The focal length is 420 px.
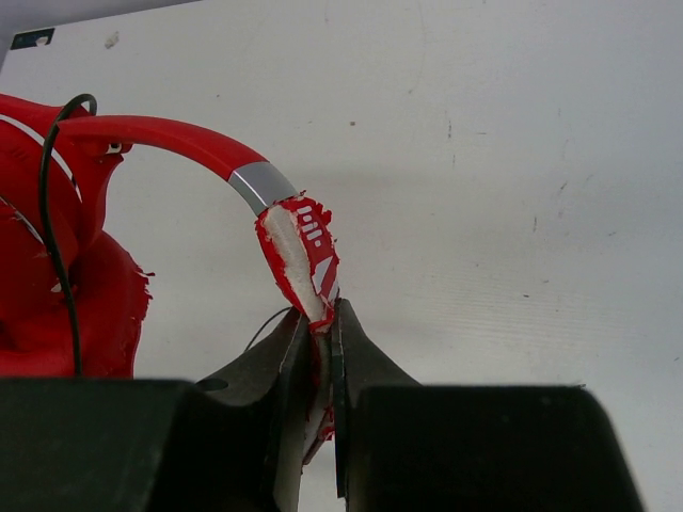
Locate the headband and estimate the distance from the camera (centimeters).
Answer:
(171, 133), 12.4 centimeters

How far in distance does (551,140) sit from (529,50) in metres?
0.11

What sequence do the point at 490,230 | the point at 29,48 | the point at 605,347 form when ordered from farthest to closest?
the point at 29,48 → the point at 490,230 → the point at 605,347

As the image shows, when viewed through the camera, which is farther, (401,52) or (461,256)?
(401,52)

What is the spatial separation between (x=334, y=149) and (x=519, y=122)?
0.20 metres

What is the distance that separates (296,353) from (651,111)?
44.2 centimetres

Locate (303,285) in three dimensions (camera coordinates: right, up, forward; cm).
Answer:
(-1.1, -0.6, 11.8)

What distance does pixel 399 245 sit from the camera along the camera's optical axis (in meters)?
0.43

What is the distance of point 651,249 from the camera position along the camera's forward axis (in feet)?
1.17

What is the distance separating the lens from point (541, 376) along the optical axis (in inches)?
14.22

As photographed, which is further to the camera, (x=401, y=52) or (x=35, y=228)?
(x=401, y=52)

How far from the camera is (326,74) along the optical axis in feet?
1.70

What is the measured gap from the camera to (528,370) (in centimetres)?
36.5

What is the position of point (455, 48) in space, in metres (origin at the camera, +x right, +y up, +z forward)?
(0.127, 0.241, 0.466)

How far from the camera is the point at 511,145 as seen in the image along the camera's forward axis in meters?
0.42

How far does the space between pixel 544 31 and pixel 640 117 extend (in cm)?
13.7

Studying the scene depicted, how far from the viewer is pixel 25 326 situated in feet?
0.52

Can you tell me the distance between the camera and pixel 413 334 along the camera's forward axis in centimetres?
40.6
